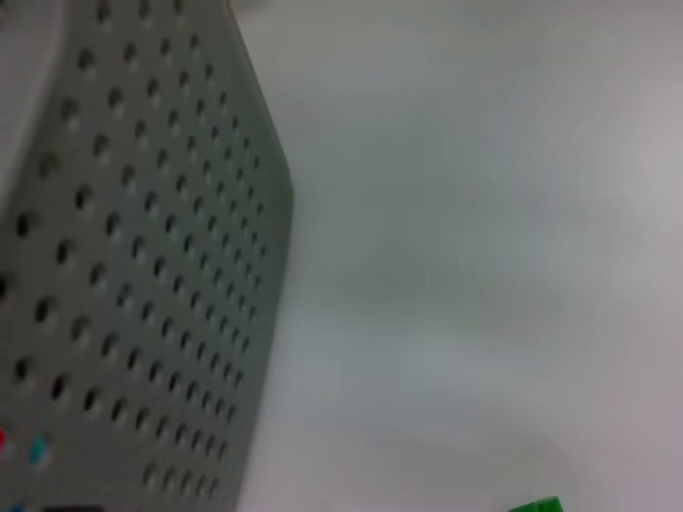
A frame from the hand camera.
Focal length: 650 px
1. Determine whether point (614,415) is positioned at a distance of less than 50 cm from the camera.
Yes
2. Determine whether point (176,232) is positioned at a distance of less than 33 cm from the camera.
Yes
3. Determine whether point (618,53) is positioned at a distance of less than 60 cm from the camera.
Yes
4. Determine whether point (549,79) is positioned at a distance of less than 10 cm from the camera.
No
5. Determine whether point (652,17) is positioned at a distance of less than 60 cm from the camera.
Yes
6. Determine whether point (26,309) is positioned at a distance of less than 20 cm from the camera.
Yes
